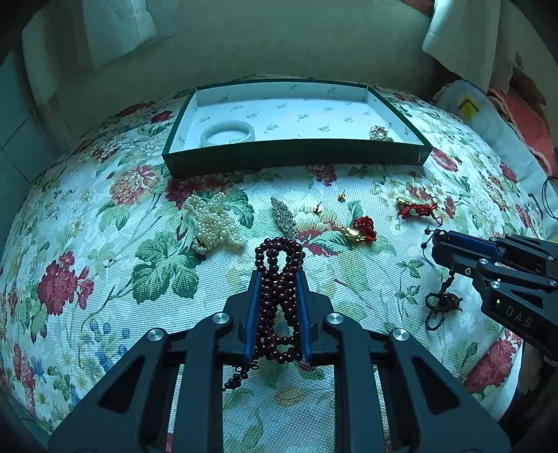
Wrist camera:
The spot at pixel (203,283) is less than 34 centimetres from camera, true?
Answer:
yes
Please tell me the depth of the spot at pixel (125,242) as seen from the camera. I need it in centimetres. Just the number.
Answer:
17.0
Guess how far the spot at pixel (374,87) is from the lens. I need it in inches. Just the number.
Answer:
19.7
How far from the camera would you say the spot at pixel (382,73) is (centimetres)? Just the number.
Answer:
55.0
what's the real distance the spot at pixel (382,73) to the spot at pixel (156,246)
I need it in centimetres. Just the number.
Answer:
82.0
